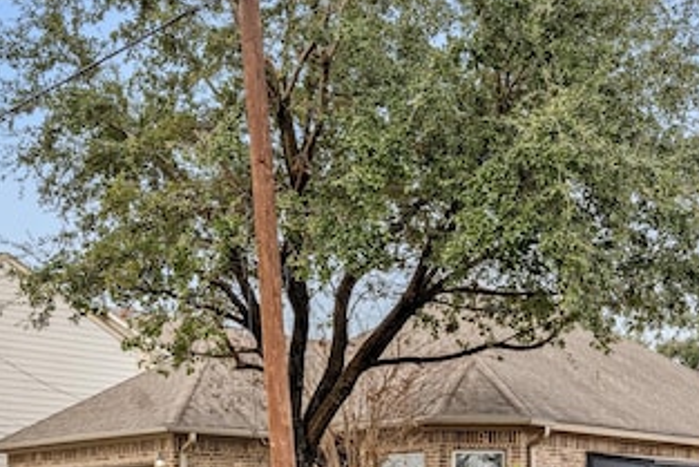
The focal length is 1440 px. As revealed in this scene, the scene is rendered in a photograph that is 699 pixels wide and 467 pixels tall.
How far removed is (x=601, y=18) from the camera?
17321mm

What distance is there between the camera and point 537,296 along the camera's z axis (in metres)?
19.0

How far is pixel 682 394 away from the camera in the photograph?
1225 inches

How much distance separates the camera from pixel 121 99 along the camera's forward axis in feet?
64.3

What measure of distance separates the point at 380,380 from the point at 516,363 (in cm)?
322

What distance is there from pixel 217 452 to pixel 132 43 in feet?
31.0

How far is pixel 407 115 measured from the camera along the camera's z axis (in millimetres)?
16976

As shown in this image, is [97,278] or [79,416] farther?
[79,416]

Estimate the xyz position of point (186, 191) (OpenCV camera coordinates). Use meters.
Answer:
(-2.01, -0.52, 18.11)

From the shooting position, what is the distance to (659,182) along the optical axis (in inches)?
651

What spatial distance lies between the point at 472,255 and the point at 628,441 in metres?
10.9

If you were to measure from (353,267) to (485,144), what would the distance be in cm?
215

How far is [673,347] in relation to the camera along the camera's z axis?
47.5 m

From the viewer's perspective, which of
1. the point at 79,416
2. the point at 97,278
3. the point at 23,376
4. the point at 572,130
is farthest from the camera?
the point at 23,376

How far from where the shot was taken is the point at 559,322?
63.1ft

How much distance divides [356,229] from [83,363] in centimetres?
2118

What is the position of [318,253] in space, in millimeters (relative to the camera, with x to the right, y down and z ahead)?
(-364, 237, 17005)

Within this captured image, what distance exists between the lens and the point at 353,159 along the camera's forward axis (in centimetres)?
1697

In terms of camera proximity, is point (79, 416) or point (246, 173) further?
point (79, 416)

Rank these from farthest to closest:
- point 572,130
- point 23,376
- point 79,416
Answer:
point 23,376 → point 79,416 → point 572,130

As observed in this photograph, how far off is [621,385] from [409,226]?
1258 cm

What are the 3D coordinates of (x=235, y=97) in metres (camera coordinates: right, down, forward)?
(-1.45, -1.74, 18.65)

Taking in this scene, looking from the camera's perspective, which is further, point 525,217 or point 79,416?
point 79,416
